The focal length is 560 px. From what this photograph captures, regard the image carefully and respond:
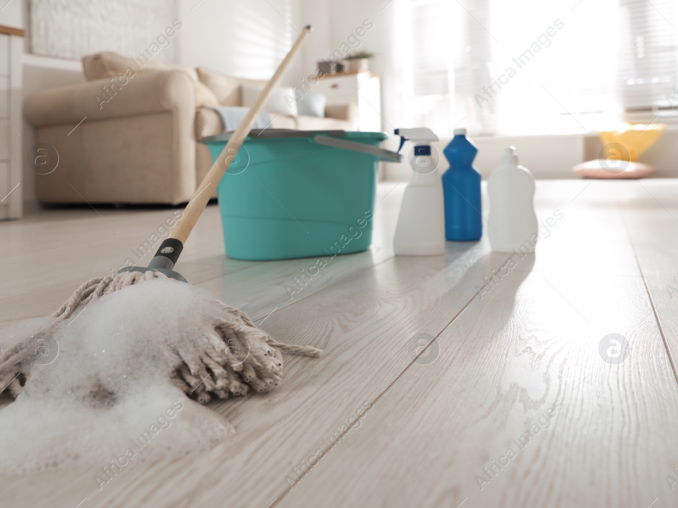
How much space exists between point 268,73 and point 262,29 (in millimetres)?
324

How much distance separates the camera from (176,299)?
1.59ft

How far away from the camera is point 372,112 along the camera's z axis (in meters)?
4.69

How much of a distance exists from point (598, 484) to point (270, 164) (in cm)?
88

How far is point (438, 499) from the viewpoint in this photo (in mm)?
306

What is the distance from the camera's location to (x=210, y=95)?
109 inches

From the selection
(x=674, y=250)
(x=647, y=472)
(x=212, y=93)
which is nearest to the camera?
(x=647, y=472)

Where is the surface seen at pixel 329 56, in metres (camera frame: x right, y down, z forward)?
(-0.08, -1.71, 4.90)

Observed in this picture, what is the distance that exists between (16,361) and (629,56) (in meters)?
4.69

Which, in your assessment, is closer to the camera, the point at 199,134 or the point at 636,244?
the point at 636,244

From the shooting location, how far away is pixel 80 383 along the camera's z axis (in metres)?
0.42

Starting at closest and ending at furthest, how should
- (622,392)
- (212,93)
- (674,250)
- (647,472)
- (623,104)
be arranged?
(647,472) < (622,392) < (674,250) < (212,93) < (623,104)

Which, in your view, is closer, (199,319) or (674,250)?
(199,319)

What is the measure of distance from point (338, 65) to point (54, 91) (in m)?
2.50

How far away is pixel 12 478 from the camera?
1.07 ft

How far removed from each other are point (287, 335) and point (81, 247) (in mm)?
921

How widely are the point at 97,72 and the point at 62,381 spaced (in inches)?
99.4

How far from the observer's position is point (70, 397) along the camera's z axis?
0.41 metres

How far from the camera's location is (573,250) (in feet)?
3.86

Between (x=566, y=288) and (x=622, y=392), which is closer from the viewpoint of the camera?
(x=622, y=392)

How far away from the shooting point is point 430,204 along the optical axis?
1.13 meters

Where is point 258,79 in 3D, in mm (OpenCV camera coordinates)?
(-576, -1254, 4053)

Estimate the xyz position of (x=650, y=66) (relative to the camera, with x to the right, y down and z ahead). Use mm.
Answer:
(2272, -1366, 4163)
